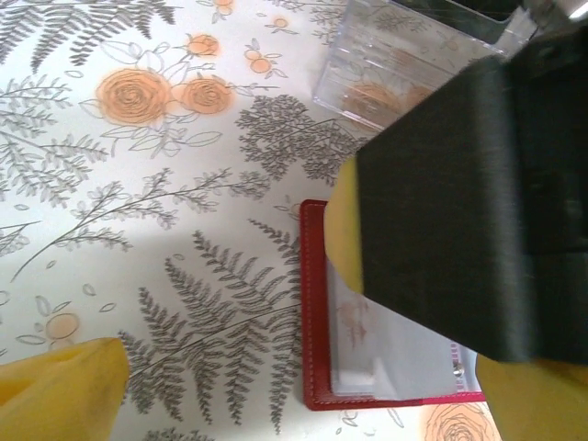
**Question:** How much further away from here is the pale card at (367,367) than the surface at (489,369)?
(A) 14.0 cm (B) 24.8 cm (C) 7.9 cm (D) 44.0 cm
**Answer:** (C) 7.9 cm

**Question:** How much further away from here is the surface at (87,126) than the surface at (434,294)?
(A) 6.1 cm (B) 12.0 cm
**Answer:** (B) 12.0 cm

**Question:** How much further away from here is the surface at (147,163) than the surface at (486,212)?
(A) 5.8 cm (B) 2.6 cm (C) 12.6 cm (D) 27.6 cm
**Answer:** (C) 12.6 cm

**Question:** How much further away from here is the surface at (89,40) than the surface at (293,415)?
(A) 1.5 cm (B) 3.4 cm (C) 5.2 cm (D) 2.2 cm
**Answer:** (C) 5.2 cm

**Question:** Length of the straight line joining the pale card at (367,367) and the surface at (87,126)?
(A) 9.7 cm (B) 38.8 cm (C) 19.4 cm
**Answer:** (C) 19.4 cm

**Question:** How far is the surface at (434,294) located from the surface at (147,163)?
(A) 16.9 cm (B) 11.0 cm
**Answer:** (A) 16.9 cm

